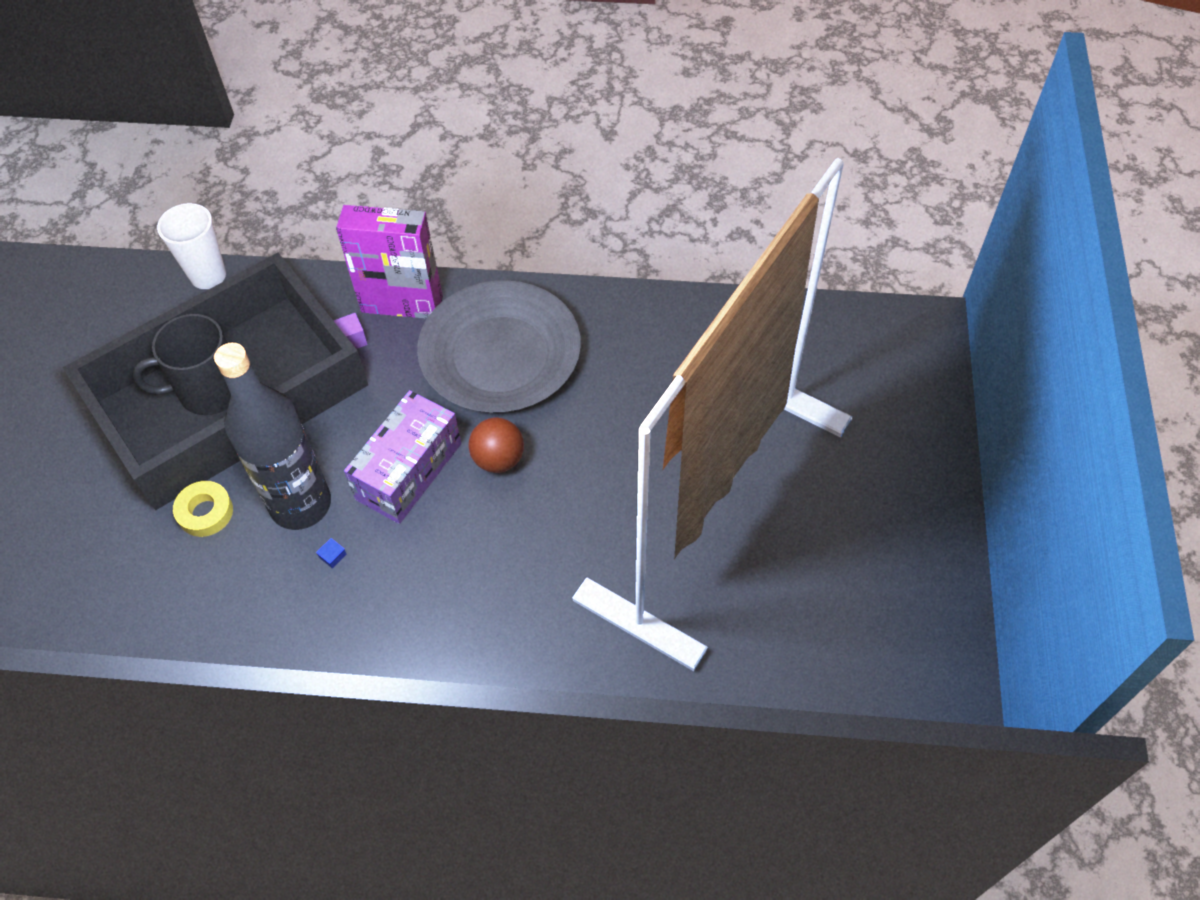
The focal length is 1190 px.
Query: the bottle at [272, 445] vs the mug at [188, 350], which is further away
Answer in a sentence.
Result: It would be the mug.
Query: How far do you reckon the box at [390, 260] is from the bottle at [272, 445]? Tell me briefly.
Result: Somewhere around 0.33 meters.
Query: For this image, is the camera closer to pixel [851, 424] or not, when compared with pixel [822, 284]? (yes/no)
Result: yes
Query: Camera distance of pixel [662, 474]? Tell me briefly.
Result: Roughly 1.45 meters from the viewpoint.
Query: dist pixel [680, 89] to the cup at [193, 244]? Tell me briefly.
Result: roughly 1.78 meters
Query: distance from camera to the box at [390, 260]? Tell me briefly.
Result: About 1.49 meters from the camera.
